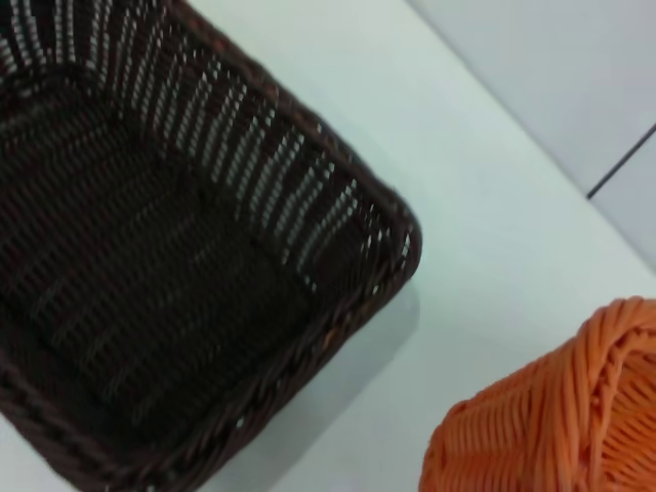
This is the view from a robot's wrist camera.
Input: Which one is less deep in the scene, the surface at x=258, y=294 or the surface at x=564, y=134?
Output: the surface at x=258, y=294
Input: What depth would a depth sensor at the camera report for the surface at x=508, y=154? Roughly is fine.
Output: about 0.51 meters
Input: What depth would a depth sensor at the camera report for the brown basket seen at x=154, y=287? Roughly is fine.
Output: about 0.37 meters
